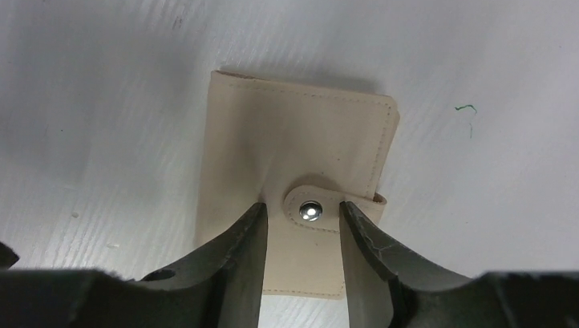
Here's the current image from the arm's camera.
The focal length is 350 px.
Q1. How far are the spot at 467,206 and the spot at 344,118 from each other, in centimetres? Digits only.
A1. 8.5

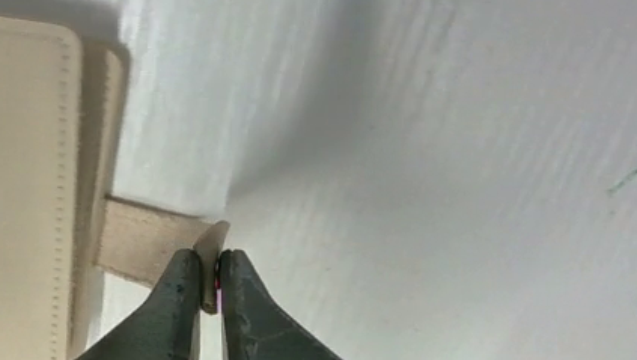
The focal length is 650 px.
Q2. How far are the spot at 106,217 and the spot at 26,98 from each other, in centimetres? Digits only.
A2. 3.9

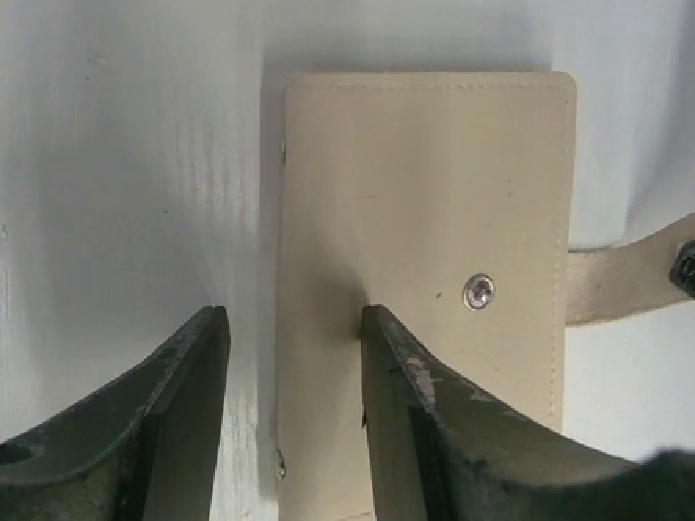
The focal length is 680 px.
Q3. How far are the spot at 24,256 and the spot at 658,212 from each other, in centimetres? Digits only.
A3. 17.2

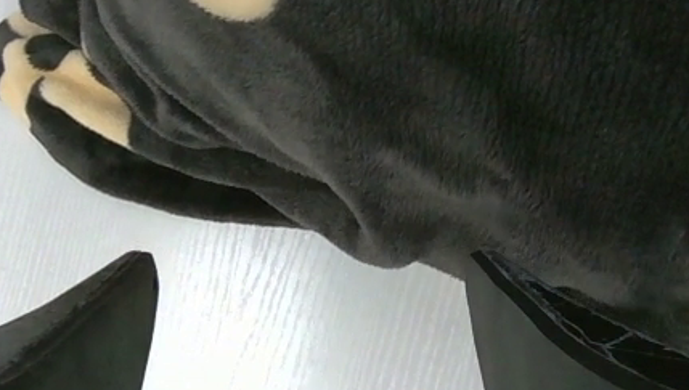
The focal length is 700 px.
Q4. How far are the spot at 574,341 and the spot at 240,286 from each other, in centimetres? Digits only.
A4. 26.2

